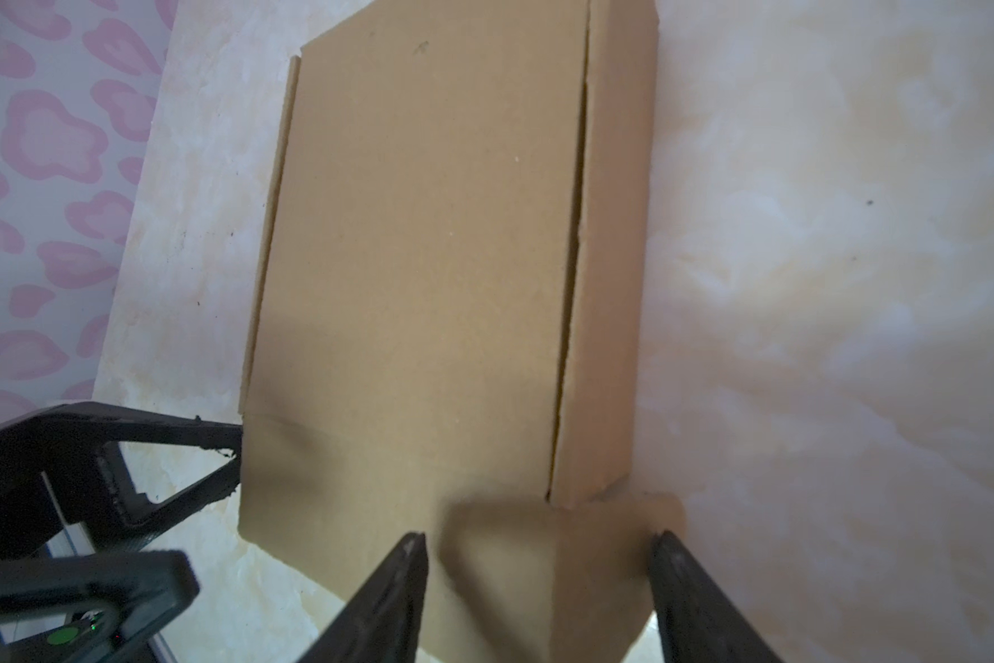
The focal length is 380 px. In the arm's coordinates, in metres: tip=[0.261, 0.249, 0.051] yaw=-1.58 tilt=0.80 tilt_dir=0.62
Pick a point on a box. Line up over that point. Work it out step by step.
Box: at (438, 408)
Where the gripper would land: (530, 554)
Gap right in the picture ≈ -0.024 m
Gap up in the picture ≈ 0.034 m
Picture right, in the arm's axes = (cos(yaw), sin(yaw)) = (cos(-1.58), sin(-1.58)) = (-0.009, -1.000)
Picture up, in the arm's axes = (-sin(yaw), cos(yaw)) = (1.000, -0.009)
Move = gap right × picture right + gap up × picture up = -0.024 × (-0.009, -1.000) + 0.034 × (1.000, -0.009) = (0.034, 0.024) m
Goal = tip + move = (0.261, 0.249) + (0.034, 0.024) = (0.295, 0.273) m
Distance to move = √(0.034² + 0.024²) = 0.042 m
Lined up before moving (within 0.02 m)? 0.042 ≥ 0.02, so no
